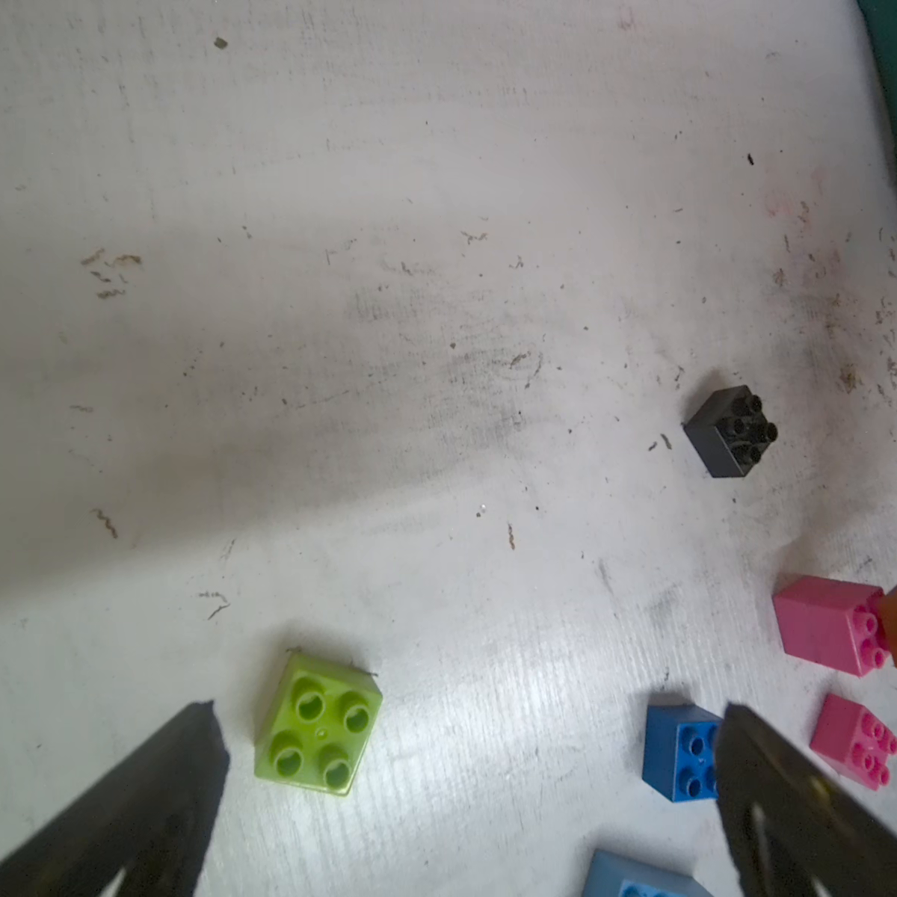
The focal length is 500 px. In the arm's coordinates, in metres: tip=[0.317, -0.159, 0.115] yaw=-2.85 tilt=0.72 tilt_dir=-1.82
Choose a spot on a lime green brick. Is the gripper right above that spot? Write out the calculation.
Lime green brick: pixel (318, 722)
Where the gripper would land: (357, 626)
Offset right in the picture ≈ -0.015 m
Offset up in the picture ≈ -0.024 m
Picture right, in the arm's axes = (cos(yaw), sin(yaw)) = (cos(-2.85), sin(-2.85)) = (-0.958, -0.287)
Picture up, in the arm's axes = (-sin(yaw), cos(yaw)) = (0.287, -0.958)
Move = offset right · picture right + offset up · picture up = -0.015 · (-0.958, -0.287) + (-0.024) · (0.287, -0.958) = (0.007, 0.027) m
New position = tip + move = (0.317, -0.159) + (0.007, 0.027) = (0.324, -0.132) m
Distance to move = √(0.007² + 0.027²) = 0.028 m
Lined up (within 0.02 m)? 0.028 ≥ 0.02, so no
